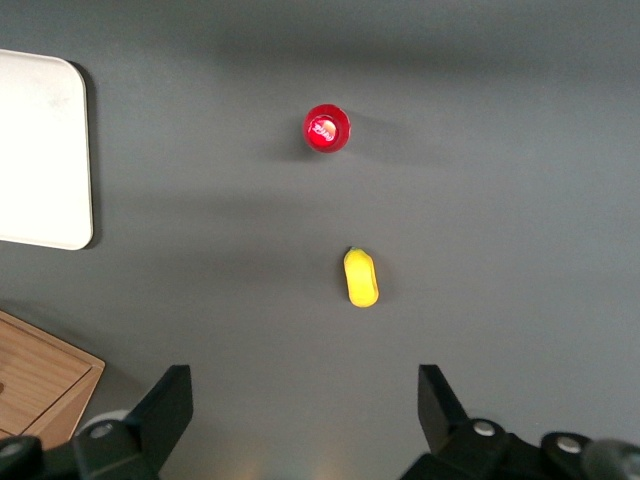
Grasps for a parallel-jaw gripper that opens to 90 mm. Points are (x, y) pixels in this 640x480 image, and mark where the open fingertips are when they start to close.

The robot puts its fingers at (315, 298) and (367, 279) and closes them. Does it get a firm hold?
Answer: No

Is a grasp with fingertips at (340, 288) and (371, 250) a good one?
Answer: Yes

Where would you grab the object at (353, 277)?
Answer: [[339, 279], [381, 270]]

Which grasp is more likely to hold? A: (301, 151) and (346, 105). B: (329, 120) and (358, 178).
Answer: A

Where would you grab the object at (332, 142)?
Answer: [[311, 100], [342, 158]]

